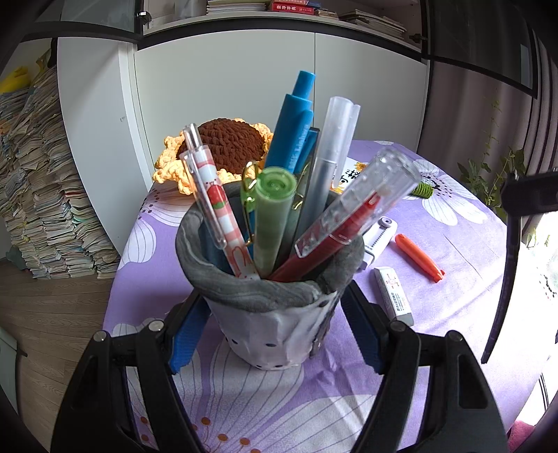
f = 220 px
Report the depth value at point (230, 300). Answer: 2.1 inches
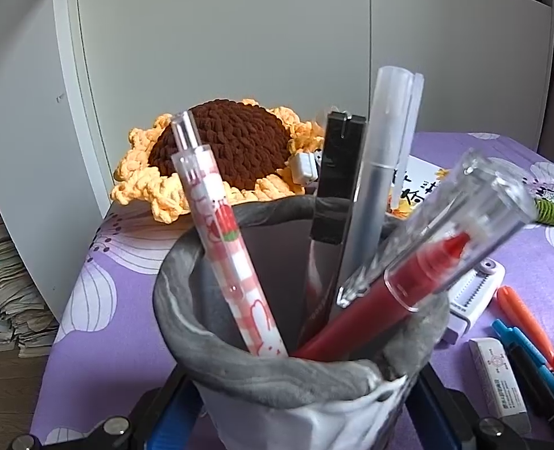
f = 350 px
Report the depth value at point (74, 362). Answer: 6.9 inches
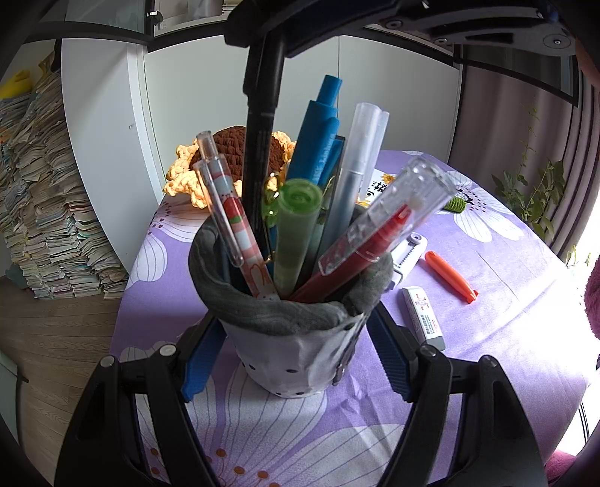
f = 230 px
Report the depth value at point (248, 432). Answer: 3.8 inches
